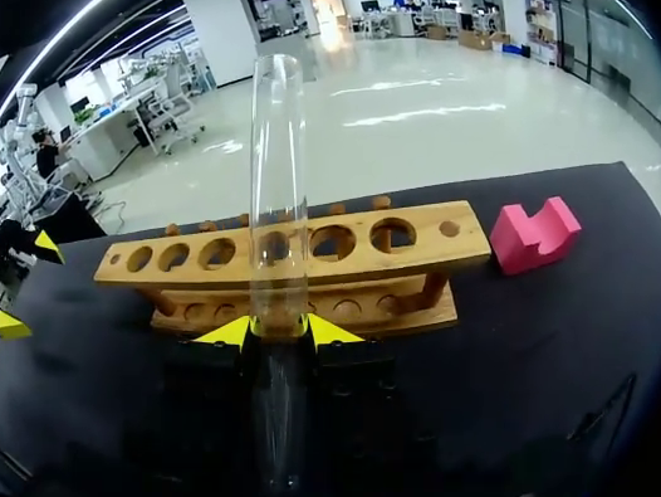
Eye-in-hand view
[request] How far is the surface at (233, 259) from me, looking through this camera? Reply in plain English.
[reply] Relative to the camera, the surface at (233, 259) sits at a depth of 0.4 feet.
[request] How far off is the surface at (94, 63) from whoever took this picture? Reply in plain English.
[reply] The estimated depth of the surface at (94, 63) from the camera is 10.3 feet.
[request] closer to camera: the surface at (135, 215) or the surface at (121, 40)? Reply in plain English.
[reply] In this photo, of the surface at (135, 215) and the surface at (121, 40), the one closer to the camera is the surface at (135, 215).
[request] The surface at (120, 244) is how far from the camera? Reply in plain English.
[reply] The surface at (120, 244) lies at roughly 0.5 feet from the camera.
